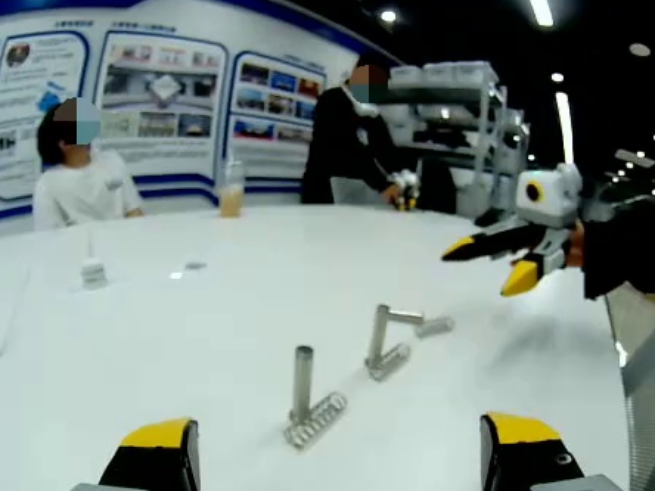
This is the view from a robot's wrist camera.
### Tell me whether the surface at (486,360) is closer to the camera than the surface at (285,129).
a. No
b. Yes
b

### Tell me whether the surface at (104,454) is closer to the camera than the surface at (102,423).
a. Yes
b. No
a

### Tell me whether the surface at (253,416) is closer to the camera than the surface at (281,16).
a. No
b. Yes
b

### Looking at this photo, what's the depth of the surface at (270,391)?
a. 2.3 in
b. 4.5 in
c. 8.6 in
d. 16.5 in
c

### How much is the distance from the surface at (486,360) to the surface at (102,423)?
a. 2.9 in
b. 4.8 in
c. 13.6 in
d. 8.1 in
c

